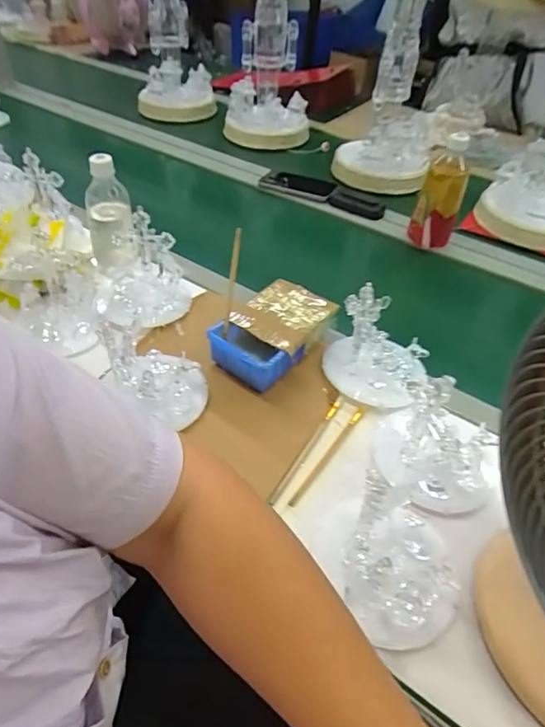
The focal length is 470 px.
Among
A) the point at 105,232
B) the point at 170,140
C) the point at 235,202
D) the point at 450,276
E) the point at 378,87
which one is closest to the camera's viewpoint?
the point at 105,232

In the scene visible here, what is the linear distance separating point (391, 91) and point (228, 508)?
97.8 cm

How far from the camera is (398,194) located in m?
1.010

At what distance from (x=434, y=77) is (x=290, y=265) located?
890 millimetres

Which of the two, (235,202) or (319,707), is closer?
(319,707)

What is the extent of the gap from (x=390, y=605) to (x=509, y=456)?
6.40 inches

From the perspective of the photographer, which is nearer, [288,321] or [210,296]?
[288,321]

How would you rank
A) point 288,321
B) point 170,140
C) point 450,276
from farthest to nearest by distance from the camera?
point 170,140
point 450,276
point 288,321

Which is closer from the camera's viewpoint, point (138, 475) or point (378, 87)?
point (138, 475)

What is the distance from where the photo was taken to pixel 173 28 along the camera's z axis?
1316mm

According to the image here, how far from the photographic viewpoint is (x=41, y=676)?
22.5cm

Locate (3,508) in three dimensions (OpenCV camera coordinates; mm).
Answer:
(-129, 69, 222)

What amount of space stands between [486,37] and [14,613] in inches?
53.68

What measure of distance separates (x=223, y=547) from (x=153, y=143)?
1184 mm

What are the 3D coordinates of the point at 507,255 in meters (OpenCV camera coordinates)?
(0.445, -0.205, 0.910)

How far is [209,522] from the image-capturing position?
27.2 cm

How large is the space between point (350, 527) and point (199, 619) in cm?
21.1

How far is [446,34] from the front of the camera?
4.005 feet

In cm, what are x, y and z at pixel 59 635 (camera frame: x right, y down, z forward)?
(-10.6, 13.5, 23.2)

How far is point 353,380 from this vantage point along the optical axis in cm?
59.5

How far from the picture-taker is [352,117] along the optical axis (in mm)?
1342

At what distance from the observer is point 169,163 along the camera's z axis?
1.151m

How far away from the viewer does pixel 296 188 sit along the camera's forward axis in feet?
3.349
